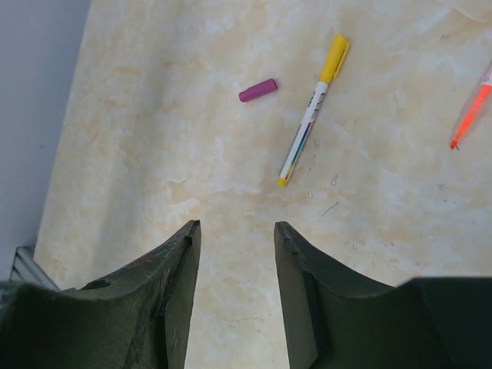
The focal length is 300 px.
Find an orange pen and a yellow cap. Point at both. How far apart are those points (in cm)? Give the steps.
Orange pen: pixel (484, 90), depth ≈ 20.4 cm
Yellow cap: pixel (340, 45), depth ≈ 25.7 cm
Gap across the image ≈ 9.9 cm
Depth gap = 25.7 - 20.4 = 5.3 cm
Total distance = sqrt(gap across the image^2 + depth gap^2) = sqrt(9.9^2 + 5.3^2) = 11.2 cm
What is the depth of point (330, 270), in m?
0.088
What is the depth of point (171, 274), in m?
0.089
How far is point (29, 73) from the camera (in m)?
0.526
